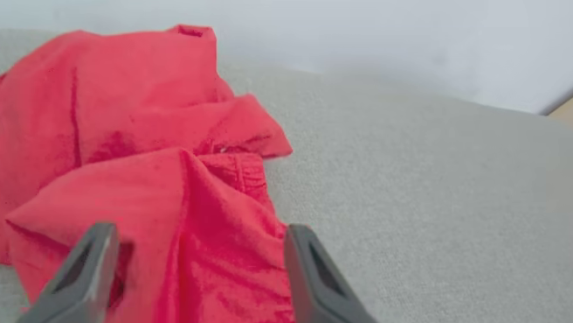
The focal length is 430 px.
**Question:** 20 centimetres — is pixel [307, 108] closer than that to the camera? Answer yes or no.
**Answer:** no

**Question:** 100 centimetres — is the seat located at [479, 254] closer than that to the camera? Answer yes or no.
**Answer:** yes

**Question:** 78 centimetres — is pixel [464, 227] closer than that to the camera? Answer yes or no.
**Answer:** yes

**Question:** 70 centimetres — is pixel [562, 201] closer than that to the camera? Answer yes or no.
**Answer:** yes

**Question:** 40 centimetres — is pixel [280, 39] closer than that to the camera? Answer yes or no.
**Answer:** no

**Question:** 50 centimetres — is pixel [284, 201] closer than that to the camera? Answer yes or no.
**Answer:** yes

